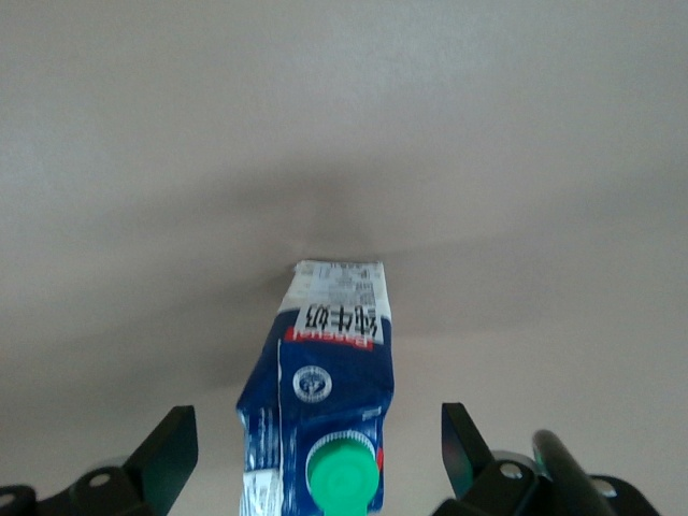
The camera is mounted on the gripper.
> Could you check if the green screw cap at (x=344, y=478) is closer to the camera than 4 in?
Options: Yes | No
No
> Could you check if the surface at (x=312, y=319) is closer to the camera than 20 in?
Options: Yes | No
Yes
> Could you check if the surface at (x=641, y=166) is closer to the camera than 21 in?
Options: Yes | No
Yes
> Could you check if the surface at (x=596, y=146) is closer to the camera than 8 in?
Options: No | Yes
No
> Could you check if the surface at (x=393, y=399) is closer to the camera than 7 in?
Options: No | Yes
No
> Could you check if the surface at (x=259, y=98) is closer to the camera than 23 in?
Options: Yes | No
Yes
